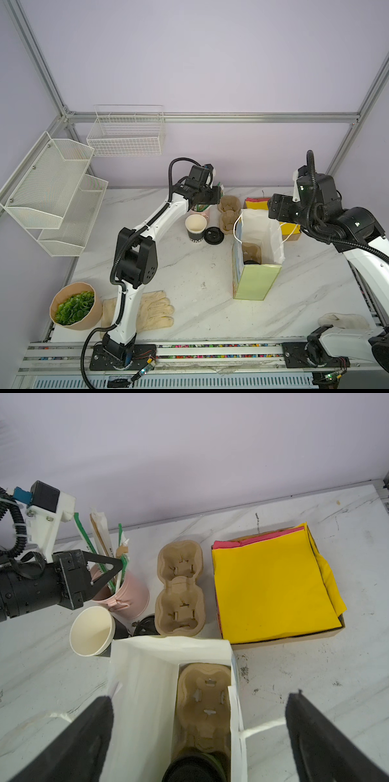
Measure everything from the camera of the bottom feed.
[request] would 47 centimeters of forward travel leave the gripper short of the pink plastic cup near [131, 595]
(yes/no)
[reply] no
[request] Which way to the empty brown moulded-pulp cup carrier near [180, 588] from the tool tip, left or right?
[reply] left
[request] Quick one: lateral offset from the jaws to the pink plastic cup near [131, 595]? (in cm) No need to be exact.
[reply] left 13 centimeters
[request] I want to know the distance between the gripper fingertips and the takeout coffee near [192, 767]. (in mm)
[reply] ~245 millimeters
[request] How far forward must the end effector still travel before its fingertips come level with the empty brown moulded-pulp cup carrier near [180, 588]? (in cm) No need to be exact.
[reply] ~35 centimeters
